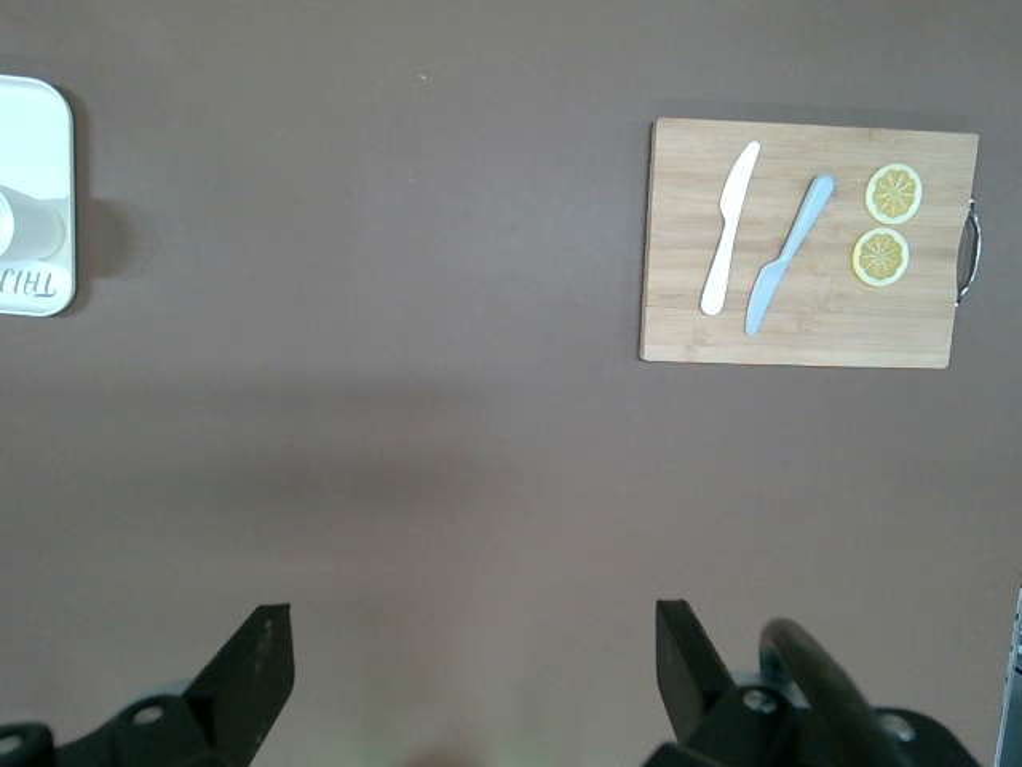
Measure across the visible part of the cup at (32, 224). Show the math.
Real size ≈ 5.5 cm
Opposite edges: (32, 198), (32, 259)
Apparent size = 259 - 198 = 61 px
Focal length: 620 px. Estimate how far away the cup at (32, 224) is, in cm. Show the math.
Distance from the camera = focal length · real size / apparent size = 620 · 5.5 / 61 = 55.9 cm
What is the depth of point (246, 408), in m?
0.63
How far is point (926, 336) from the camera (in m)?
0.65
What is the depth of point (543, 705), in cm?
69.8
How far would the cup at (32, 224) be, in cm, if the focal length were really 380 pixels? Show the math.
Distance from the camera = focal length · real size / apparent size = 380 · 5.5 / 61 = 34.3 cm
